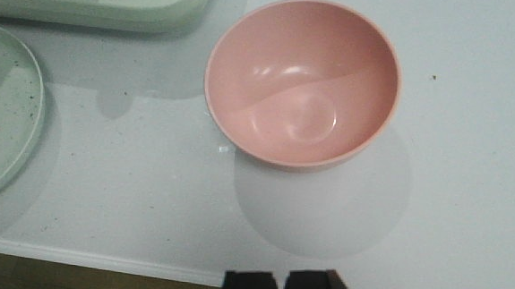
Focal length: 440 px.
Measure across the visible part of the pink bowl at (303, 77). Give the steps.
Real size ≈ 13.4 cm
Edge pixels: (205, 83), (399, 83)
Apparent size = 399 - 205 = 194 px
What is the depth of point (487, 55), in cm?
36.8
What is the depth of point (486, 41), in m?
0.373
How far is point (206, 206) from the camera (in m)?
0.330
